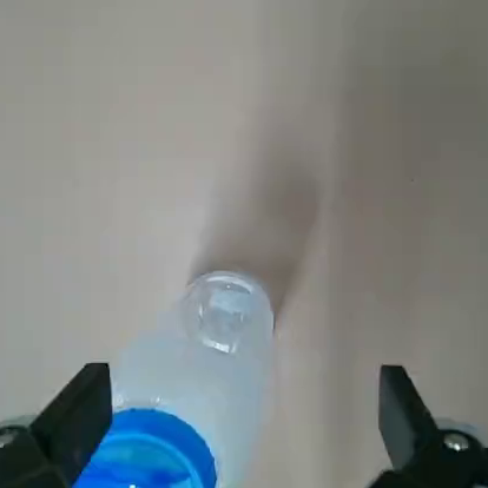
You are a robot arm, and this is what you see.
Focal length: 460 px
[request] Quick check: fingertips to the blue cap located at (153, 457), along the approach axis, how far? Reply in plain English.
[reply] Counting only the direction the gripper points, the blue cap located at (153, 457) is ahead of the jaw tips by 0.7 inches.
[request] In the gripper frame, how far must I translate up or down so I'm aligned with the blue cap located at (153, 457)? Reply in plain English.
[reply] In gripper coordinates, the vertical correction needed to align with the blue cap located at (153, 457) is 1.8 inches down.
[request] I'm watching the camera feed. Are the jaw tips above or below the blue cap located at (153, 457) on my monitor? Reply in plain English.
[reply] The jaw tips appear above the blue cap located at (153, 457) in the photo.
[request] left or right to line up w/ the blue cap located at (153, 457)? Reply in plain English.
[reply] The lateral correction needed for the blue cap located at (153, 457) is to the left.
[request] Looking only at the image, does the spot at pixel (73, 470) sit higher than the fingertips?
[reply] No.
